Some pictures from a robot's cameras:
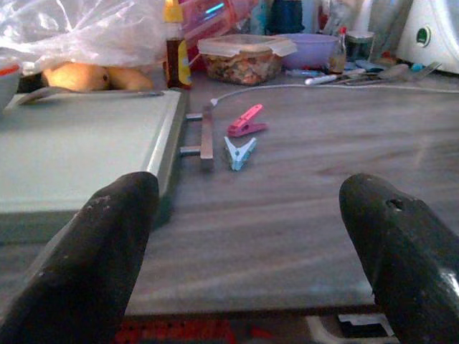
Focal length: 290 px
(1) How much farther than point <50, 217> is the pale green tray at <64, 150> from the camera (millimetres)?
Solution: 67
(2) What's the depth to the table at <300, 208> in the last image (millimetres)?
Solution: 209
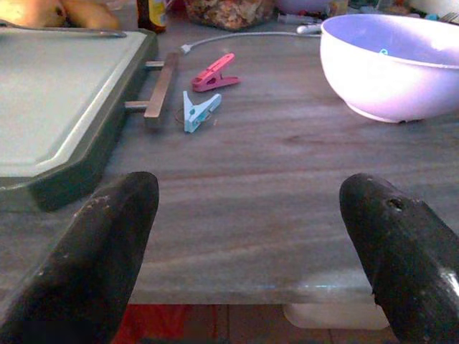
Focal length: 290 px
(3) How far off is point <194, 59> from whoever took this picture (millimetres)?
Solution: 333
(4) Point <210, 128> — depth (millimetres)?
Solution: 221
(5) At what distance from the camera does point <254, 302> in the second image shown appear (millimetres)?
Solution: 130
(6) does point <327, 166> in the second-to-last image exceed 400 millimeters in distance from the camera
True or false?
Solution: False
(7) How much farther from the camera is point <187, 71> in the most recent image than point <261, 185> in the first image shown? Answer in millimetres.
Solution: 70
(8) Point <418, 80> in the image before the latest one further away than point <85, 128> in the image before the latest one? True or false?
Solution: True
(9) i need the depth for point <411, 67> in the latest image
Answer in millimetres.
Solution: 180
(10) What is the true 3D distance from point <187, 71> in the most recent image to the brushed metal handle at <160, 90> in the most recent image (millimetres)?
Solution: 79
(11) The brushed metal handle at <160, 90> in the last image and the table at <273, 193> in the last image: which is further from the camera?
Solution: brushed metal handle
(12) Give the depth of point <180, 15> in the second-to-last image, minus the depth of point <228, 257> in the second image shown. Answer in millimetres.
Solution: 296
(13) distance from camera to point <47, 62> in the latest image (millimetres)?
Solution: 257
